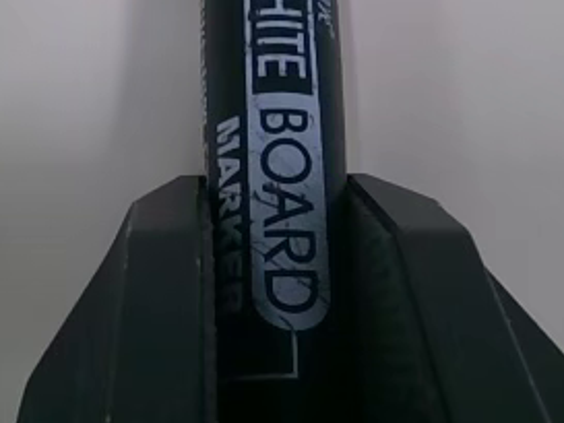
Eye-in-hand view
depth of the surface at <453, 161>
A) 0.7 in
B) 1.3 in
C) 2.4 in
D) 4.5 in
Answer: D
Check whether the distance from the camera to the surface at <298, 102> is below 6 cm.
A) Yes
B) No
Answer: B
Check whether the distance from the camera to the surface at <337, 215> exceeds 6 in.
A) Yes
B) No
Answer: B
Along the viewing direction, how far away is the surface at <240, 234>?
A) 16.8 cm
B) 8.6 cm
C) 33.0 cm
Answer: B
